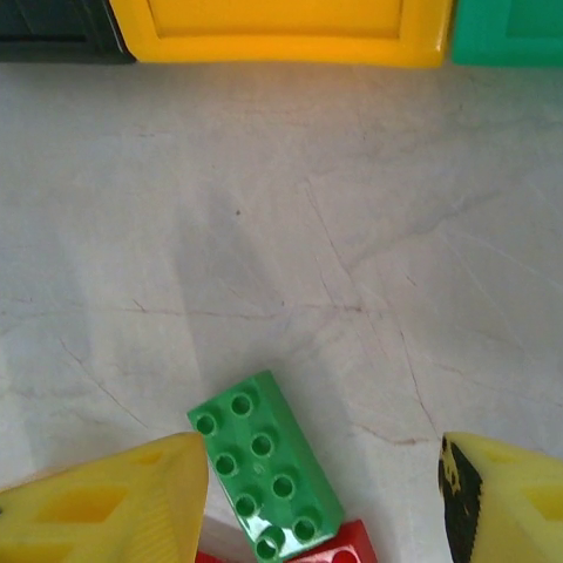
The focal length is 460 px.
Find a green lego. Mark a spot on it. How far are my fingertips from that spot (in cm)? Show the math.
Where the fingertips would meet: pixel (322, 456), depth ≈ 9.3 cm
Green lego: pixel (277, 487), depth ≈ 16.3 cm
Forward = object depth - fingertip depth = 16.3 - 9.3 = 7.0 cm
Right of the fingertips ≈ -1.5 cm
Down from the fingertips ≈ 3.8 cm
Straight-line distance = √(forward² + right² + down²) = √(7.0² + (-1.5)² + 3.8²) = 8.1 cm
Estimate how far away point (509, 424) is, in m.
0.167
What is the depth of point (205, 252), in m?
0.200
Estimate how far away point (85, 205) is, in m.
0.216
